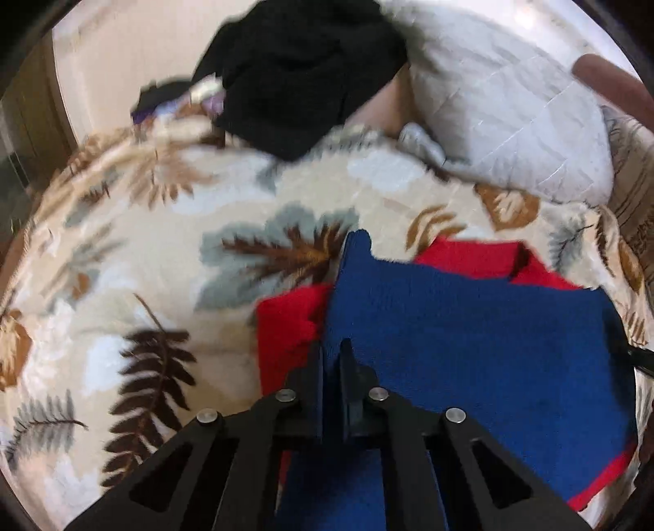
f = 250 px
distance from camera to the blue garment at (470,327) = 4.9 inches
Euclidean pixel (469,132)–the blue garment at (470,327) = 10.4 inches
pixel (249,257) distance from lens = 8.0 inches
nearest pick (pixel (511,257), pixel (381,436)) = pixel (381,436)
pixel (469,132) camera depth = 9.5 inches
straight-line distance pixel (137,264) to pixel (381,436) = 9.6 inches
